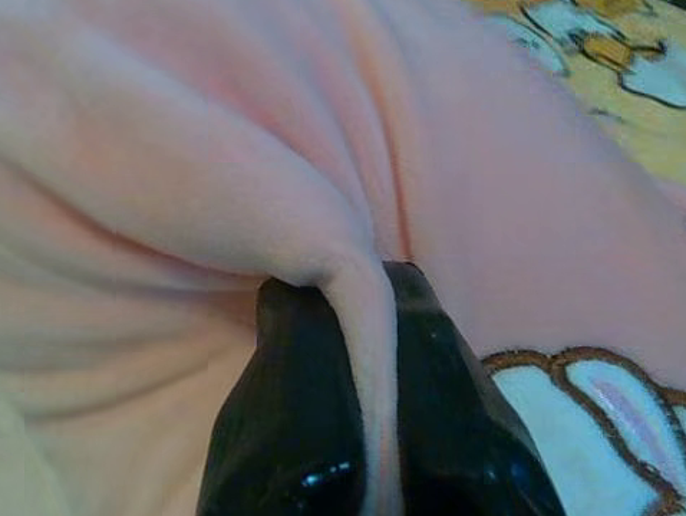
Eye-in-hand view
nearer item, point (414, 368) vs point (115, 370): point (414, 368)
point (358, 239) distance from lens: 0.076 meters
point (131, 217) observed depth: 0.094 meters
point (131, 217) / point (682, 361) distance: 0.105 meters
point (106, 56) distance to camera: 0.101 meters
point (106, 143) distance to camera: 0.096 meters
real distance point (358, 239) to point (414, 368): 0.018 meters
